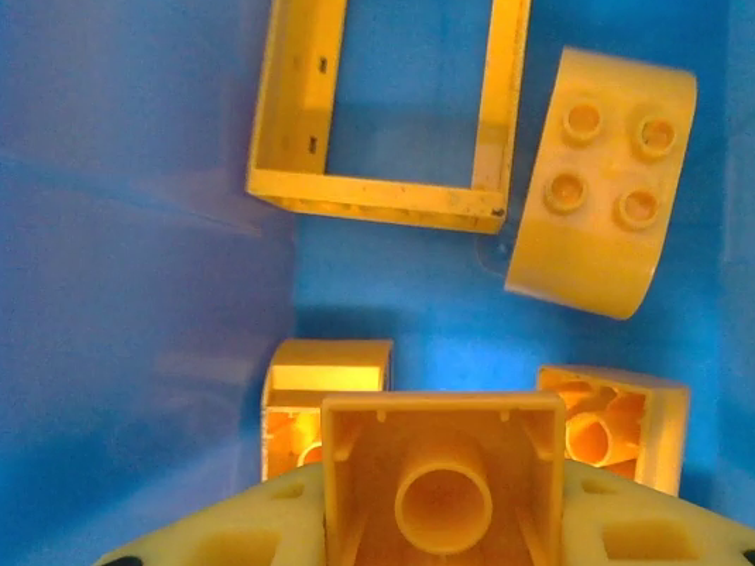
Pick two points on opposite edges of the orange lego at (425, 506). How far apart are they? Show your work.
True size ≈ 3.0 cm
Edge pixels: (326, 506), (560, 506)
Apparent size = 560 - 326 = 234 px
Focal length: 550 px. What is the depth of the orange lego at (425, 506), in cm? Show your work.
Depth = focal length × true size / apparent size = 550 × 3.0 / 234 = 7.1 cm
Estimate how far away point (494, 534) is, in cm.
7.2
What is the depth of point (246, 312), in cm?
13.9
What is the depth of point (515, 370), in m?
0.161
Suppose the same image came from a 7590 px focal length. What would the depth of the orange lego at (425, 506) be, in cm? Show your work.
Depth = focal length × true size / apparent size = 7590 × 3.0 / 234 = 97.3 cm
